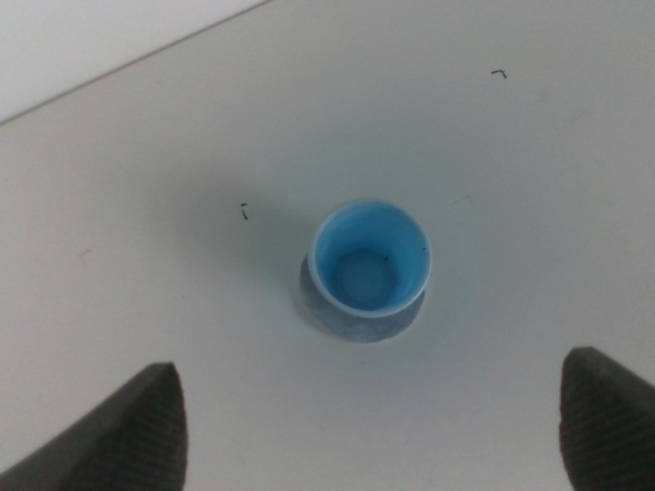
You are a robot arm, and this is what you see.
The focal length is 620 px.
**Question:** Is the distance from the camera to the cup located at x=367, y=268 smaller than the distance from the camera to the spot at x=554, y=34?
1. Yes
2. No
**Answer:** 1

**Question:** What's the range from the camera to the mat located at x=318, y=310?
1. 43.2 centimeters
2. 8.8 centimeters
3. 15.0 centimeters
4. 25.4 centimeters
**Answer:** 1

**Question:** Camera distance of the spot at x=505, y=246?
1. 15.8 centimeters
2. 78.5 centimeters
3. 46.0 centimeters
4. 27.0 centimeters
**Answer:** 3

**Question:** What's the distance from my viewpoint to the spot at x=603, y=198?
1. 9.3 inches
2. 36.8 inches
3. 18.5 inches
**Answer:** 3

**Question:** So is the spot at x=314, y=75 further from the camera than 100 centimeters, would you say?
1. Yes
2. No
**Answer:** 2

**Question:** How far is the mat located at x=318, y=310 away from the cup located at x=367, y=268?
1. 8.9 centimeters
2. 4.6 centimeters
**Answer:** 2

